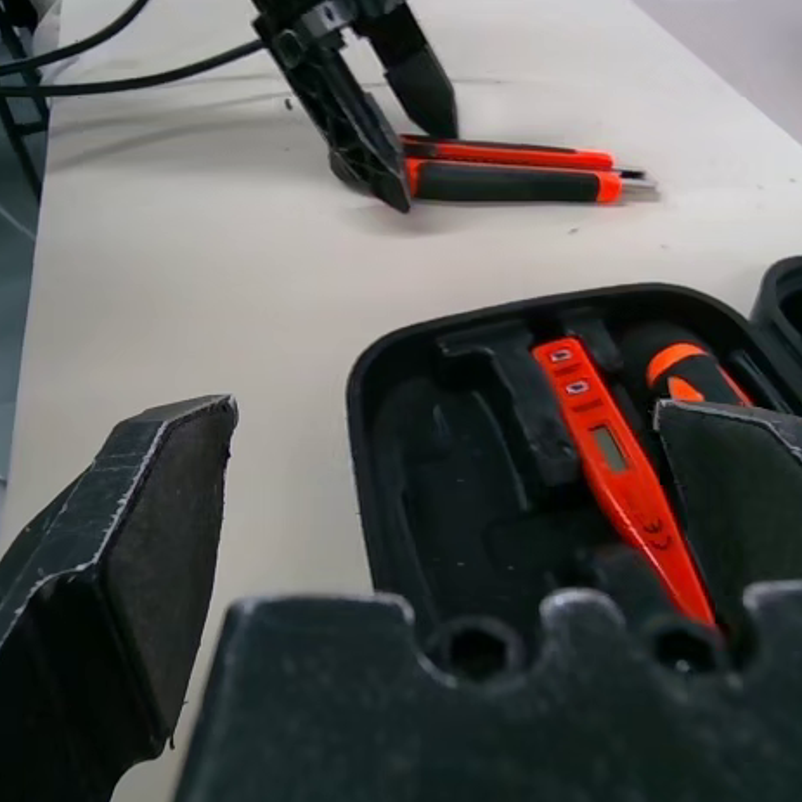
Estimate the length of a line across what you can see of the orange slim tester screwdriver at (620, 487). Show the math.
Physical size: about 1.9 cm
Edge pixels: (596, 500), (653, 471)
Size in the image = sqrt((653 - 596)^2 + (500 - 471)^2) = 64 px
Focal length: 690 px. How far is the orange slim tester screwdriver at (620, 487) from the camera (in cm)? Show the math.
Distance from the camera = focal length * physical size / size in the image = 690 * 1.9 / 64 = 20.5 cm
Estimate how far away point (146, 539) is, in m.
0.066
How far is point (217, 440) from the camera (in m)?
0.094
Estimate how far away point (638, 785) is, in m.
0.041
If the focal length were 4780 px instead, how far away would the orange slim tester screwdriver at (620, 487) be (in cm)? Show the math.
Distance from the camera = focal length * physical size / size in the image = 4780 * 1.9 / 64 = 141.9 cm
